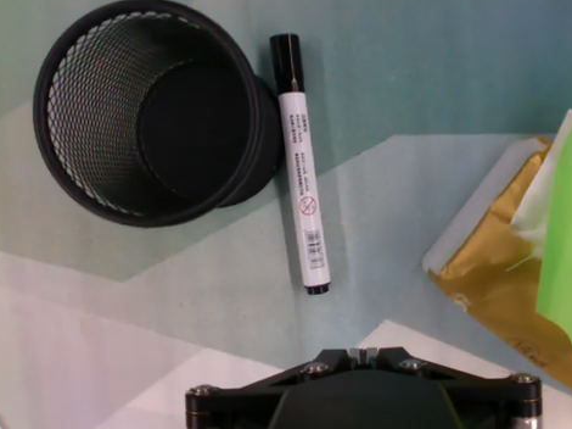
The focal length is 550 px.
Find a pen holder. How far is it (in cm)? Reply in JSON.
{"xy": [156, 110], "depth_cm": 30.8}
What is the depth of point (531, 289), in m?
0.27
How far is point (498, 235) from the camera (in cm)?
26.6
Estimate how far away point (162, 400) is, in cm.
32.5
